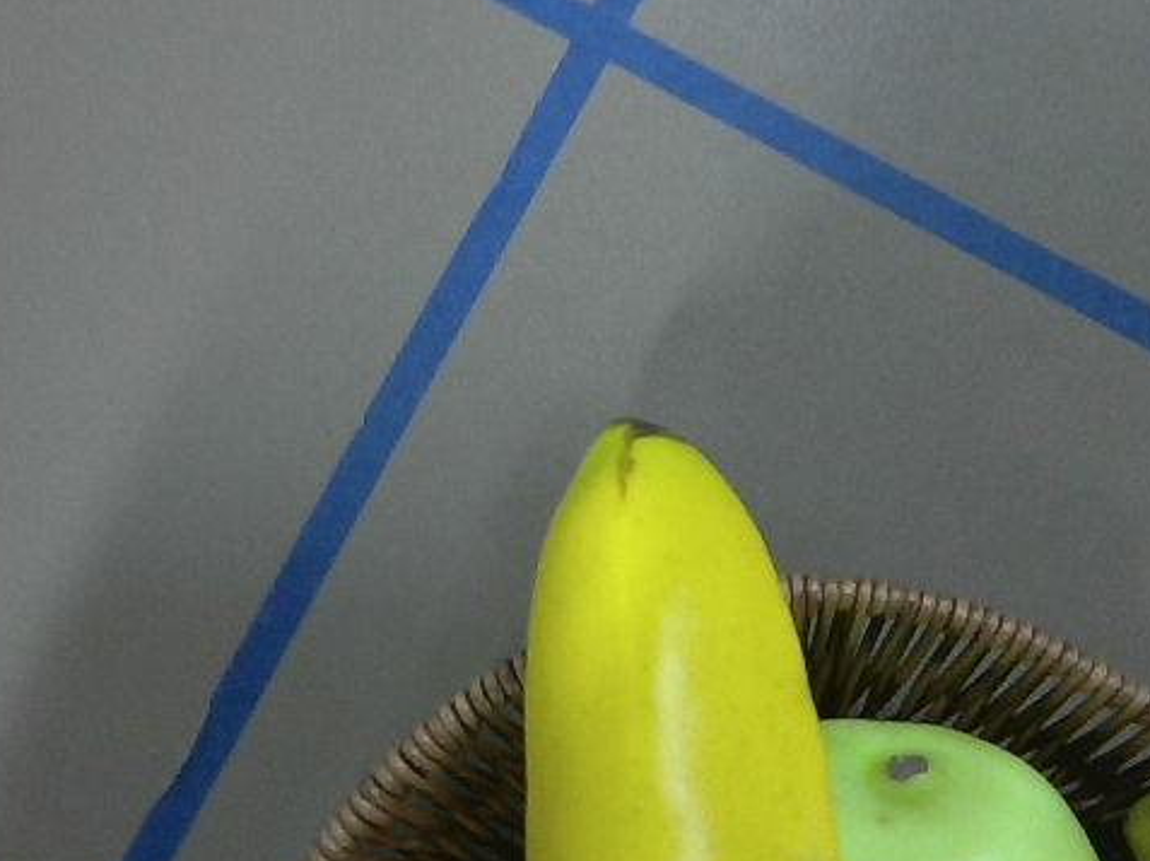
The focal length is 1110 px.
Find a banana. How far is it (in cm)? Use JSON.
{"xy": [678, 809], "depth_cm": 13.6}
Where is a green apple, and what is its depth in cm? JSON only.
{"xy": [967, 857], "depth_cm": 19.0}
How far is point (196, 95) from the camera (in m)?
0.267
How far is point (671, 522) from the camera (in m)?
0.160
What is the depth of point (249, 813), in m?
0.255
